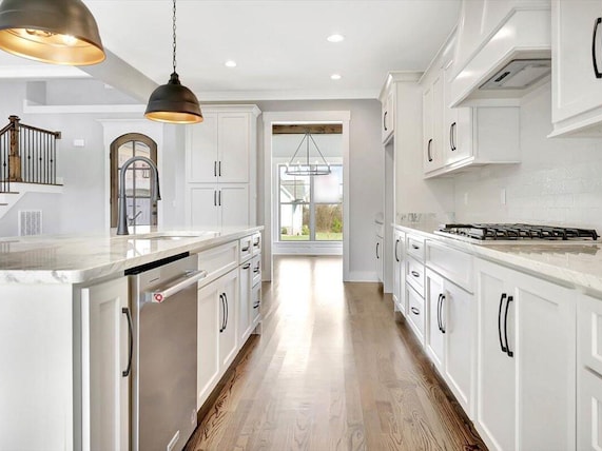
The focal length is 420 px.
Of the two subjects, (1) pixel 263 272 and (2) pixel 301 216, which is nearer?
(1) pixel 263 272

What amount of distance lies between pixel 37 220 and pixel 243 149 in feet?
14.6

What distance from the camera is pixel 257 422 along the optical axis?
6.91ft

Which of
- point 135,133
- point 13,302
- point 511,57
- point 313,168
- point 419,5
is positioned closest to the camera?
point 13,302

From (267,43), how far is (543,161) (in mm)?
3090

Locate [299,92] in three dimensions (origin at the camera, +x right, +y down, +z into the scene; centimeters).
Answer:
(-1, -194, 614)

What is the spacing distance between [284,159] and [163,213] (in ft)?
12.8

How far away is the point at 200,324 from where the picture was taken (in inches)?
80.3

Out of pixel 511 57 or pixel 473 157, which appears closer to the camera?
pixel 511 57

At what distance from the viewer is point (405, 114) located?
14.7ft

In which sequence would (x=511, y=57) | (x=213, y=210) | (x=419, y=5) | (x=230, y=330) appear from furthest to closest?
(x=213, y=210), (x=419, y=5), (x=230, y=330), (x=511, y=57)

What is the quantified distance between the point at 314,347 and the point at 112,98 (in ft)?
21.9

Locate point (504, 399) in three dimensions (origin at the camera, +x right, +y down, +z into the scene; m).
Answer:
(0.74, 0.64, 1.52)

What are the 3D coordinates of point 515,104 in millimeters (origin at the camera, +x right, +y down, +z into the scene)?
(1413, -797, 2743)

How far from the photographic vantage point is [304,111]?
6.25m

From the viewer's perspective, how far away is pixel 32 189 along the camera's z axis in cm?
731

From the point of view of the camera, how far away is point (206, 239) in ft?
6.67

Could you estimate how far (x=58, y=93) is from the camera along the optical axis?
8.12 meters

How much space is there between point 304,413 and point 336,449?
373 millimetres

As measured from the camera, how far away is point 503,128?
2.78 metres

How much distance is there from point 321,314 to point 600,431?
3404mm

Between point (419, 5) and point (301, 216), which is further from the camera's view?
point (301, 216)

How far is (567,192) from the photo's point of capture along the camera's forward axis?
2163mm
